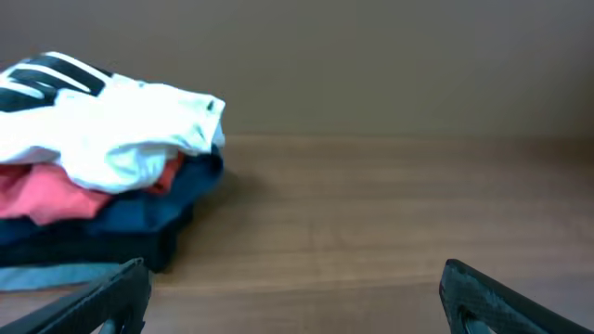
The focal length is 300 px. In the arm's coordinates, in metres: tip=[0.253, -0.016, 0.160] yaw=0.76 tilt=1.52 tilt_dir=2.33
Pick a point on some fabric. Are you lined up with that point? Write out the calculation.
Fabric: pixel (21, 278)
Going straight down, the gripper lands: below the image
Gap right in the image ≈ -0.239 m
Gap up in the image ≈ 0.121 m
Image right, in the arm's axes = (cos(yaw), sin(yaw)) = (cos(0.76), sin(0.76)) = (0.725, 0.689)
Image up, in the arm's axes = (-sin(yaw), cos(yaw)) = (-0.689, 0.725)
Move = gap right * image right + gap up * image up = -0.239 * (0.725, 0.689) + 0.121 * (-0.689, 0.725) = (-0.257, -0.077) m
Goal = tip + move = (0.253, -0.016) + (-0.257, -0.077) = (-0.004, -0.093) m
Length of the move = sqrt((-0.257)^2 + (-0.077)^2) = 0.268 m
Lined up (within 0.02 m)? 0.268 >= 0.02, so no
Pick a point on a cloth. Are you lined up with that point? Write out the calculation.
Cloth: pixel (136, 121)
Going straight down, the gripper lands: below the image
Gap right in the image ≈ -0.147 m
Gap up in the image ≈ 0.196 m
Image right, in the arm's axes = (cos(yaw), sin(yaw)) = (cos(0.76), sin(0.76)) = (0.725, 0.689)
Image up, in the arm's axes = (-sin(yaw), cos(yaw)) = (-0.689, 0.725)
Move = gap right * image right + gap up * image up = -0.147 * (0.725, 0.689) + 0.196 * (-0.689, 0.725) = (-0.242, 0.041) m
Goal = tip + move = (0.253, -0.016) + (-0.242, 0.041) = (0.011, 0.025) m
Length of the move = sqrt((-0.242)^2 + 0.041^2) = 0.245 m
Lined up (within 0.02 m)? 0.245 >= 0.02, so no
